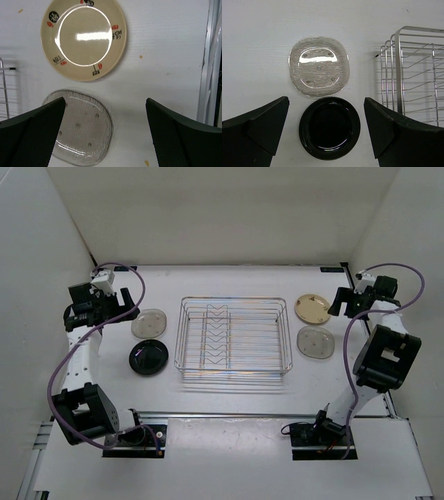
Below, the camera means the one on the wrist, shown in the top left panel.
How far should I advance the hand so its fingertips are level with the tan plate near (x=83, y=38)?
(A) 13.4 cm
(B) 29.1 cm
A
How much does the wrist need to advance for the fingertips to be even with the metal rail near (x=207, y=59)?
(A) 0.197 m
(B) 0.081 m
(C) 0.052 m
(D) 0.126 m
B
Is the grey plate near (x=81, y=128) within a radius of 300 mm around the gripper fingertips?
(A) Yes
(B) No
A
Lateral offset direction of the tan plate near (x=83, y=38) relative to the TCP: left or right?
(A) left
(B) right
A
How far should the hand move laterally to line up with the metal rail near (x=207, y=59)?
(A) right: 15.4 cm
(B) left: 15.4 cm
A
